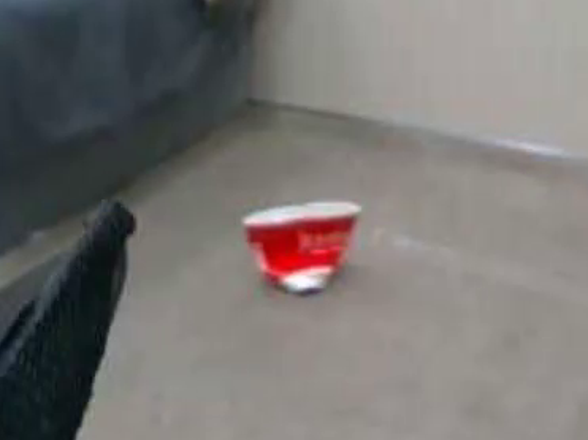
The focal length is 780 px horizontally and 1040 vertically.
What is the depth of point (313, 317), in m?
1.022
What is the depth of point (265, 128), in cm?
159.9
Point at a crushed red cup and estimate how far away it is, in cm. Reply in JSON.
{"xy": [301, 241], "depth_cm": 105.9}
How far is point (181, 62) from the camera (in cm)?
137.1
